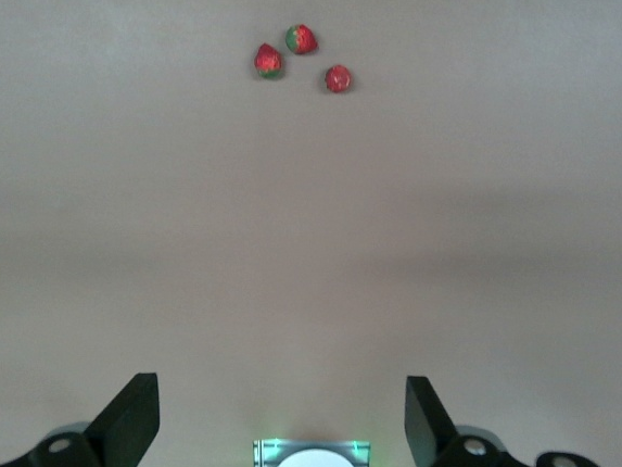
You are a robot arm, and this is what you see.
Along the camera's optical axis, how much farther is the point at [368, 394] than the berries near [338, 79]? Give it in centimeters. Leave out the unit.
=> 17.8
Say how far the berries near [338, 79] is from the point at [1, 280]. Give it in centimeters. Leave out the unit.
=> 55.7
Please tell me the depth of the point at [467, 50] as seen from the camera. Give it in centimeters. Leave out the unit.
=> 50.4
